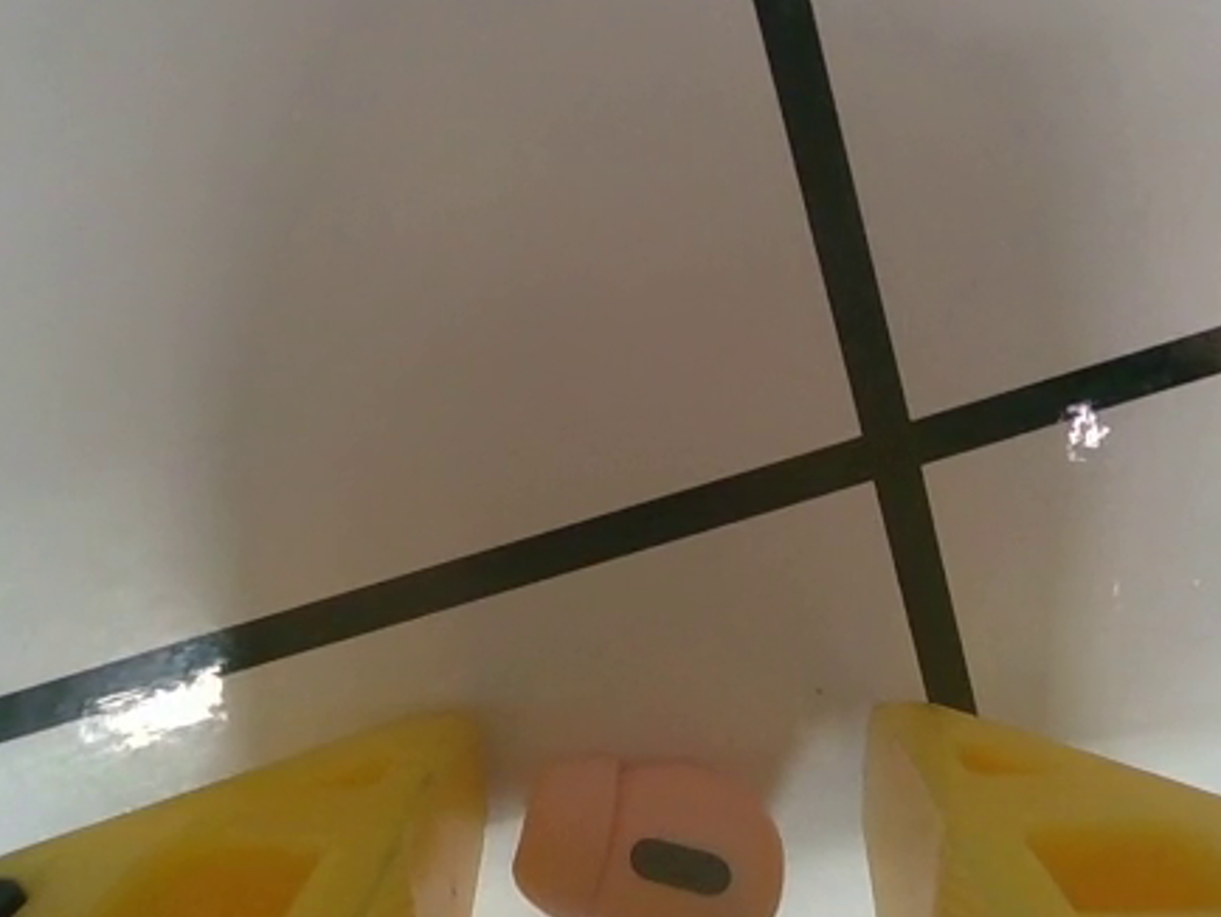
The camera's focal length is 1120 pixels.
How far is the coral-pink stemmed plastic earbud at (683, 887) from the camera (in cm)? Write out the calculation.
Physical span ≈ 2.1 cm
Opposite edges: (521, 887), (780, 887)
Apparent span = 780 − 521 = 259 px
Depth = focal length × physical span ÷ apparent span = 1120 × 2.1 ÷ 259 = 9.1 cm
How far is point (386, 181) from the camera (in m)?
0.079
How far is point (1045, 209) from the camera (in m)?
0.084
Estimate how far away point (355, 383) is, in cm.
8.4
